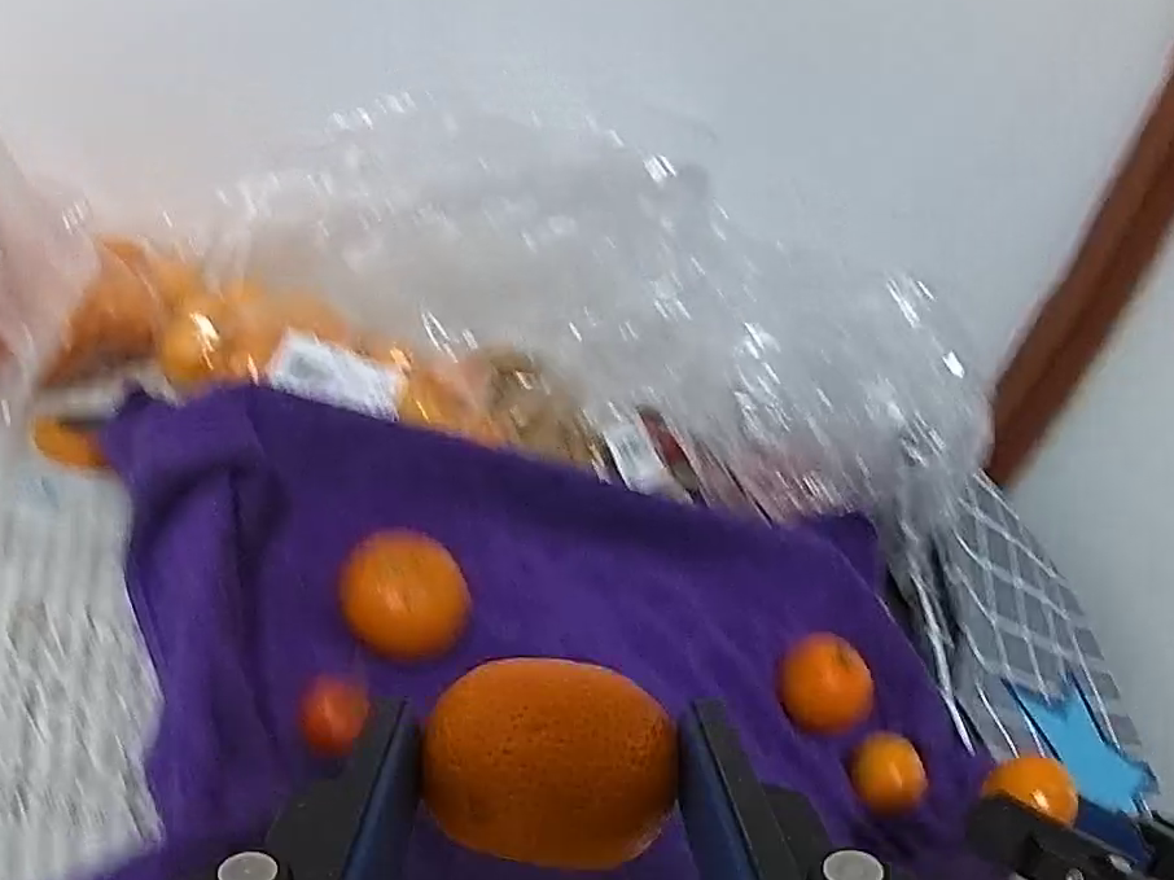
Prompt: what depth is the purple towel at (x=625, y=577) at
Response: That's 36.5 cm.

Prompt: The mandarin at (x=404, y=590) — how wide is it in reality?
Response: Probably around 4.2 cm.

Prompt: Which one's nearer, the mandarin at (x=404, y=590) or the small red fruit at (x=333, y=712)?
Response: The small red fruit sits closer.

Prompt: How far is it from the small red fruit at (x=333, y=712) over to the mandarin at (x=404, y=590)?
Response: 5.2 cm

